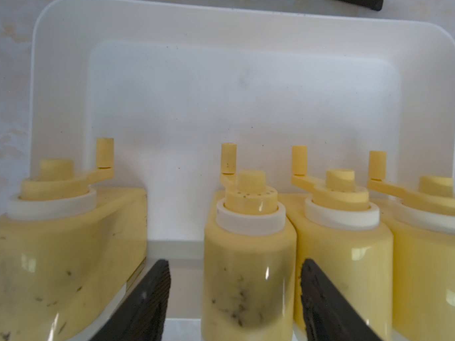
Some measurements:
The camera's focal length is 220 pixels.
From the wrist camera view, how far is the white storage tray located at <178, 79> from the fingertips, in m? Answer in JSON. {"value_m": 0.136}
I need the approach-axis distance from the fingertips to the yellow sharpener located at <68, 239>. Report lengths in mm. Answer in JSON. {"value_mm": 9}
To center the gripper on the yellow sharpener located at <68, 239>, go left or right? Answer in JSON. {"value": "left"}
